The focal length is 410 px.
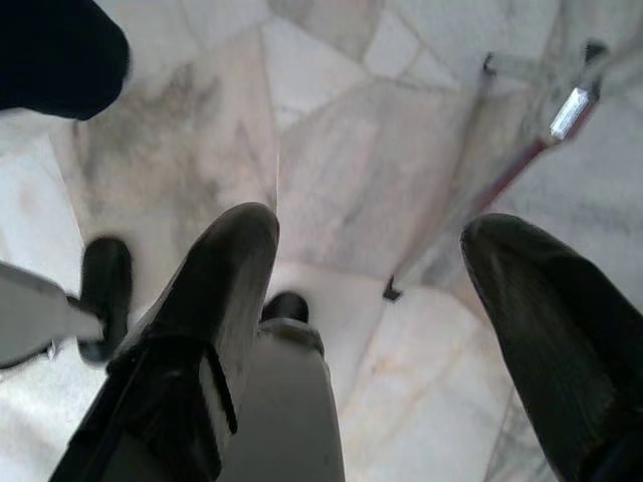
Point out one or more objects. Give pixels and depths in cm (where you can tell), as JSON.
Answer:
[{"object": "thin red bar", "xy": [502, 186]}, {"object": "marble floor", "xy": [332, 172], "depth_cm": 60.7}]

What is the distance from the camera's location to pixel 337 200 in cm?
60.6

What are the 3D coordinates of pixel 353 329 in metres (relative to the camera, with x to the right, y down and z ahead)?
(0.042, 0.143, 0.604)

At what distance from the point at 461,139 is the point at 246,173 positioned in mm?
327

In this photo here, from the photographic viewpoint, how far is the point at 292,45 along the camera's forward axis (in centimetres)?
60.8

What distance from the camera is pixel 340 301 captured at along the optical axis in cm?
60.4

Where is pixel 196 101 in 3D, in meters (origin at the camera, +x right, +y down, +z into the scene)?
(-0.193, -0.199, 0.603)

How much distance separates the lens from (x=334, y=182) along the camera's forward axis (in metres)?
0.607

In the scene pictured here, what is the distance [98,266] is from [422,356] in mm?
492

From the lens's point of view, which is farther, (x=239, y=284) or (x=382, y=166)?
(x=382, y=166)

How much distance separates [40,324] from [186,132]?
328mm

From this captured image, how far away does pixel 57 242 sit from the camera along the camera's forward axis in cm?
59.7

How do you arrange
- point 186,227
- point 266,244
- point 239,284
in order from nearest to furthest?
point 239,284
point 266,244
point 186,227

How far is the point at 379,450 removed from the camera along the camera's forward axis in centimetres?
60.5

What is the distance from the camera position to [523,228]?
0.281 feet

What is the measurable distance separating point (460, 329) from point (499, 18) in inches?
18.70

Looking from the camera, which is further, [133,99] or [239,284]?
[133,99]

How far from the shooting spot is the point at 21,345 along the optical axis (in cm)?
37.3
